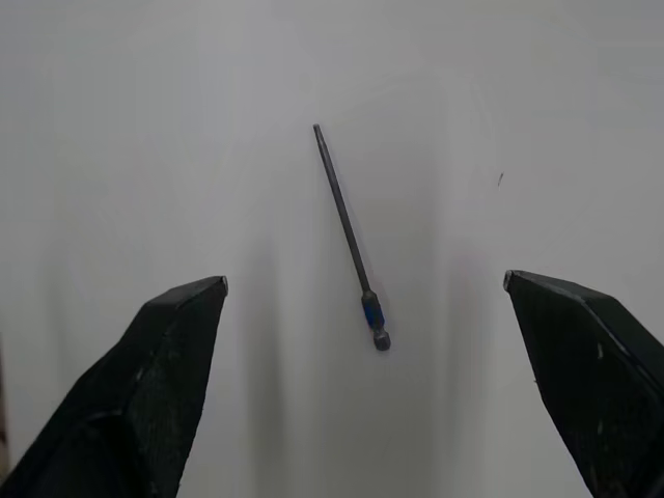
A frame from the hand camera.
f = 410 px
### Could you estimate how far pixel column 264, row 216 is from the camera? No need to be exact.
~166 mm

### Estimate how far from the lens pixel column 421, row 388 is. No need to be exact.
~182 mm

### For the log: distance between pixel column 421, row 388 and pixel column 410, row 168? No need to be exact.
~96 mm

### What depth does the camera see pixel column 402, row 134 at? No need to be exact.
~165 mm

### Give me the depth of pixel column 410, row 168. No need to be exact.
~167 mm

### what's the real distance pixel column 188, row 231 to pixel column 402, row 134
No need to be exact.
~96 mm

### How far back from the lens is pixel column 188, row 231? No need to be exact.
~169 mm

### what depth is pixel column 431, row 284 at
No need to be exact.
~176 mm

